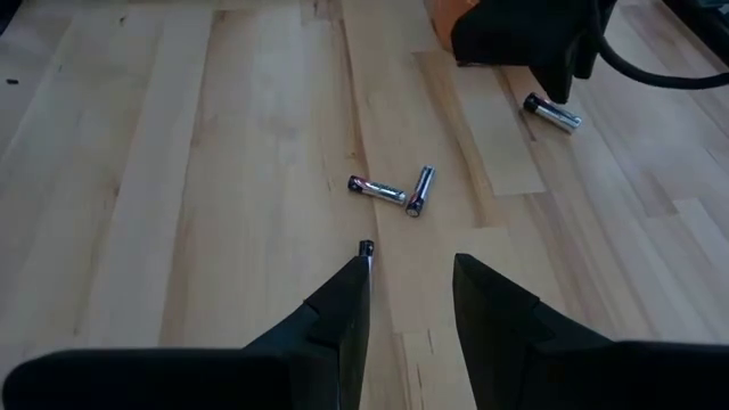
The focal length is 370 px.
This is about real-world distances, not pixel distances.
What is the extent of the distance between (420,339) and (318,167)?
0.146m

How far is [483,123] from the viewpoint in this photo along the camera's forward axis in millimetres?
322

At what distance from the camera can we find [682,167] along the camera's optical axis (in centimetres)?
30.5

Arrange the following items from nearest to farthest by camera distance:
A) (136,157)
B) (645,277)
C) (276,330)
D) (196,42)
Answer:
1. (276,330)
2. (645,277)
3. (136,157)
4. (196,42)

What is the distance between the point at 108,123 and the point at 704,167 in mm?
495

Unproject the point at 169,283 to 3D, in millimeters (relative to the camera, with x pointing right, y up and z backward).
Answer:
(-126, -48, -236)

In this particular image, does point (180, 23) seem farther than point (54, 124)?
Yes

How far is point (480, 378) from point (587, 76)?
0.303 meters

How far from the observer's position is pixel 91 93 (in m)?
0.321

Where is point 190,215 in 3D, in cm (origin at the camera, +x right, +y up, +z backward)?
(-12.4, -0.6, -26.2)

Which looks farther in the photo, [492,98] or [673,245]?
[492,98]

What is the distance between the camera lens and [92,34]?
0.364m

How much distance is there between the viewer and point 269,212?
266 millimetres

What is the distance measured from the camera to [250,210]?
266 millimetres

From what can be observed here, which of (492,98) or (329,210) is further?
(492,98)

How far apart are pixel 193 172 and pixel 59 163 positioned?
10.3cm

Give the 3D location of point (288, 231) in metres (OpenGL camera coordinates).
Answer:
(-0.054, -0.017, -0.259)

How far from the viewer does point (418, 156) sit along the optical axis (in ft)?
0.983

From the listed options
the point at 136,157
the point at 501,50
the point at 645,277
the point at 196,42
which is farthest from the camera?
the point at 196,42

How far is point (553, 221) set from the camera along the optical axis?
0.895 ft

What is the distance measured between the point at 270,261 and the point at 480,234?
146 millimetres

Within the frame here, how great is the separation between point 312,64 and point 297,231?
18.1 cm

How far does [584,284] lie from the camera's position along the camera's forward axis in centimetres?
24.8
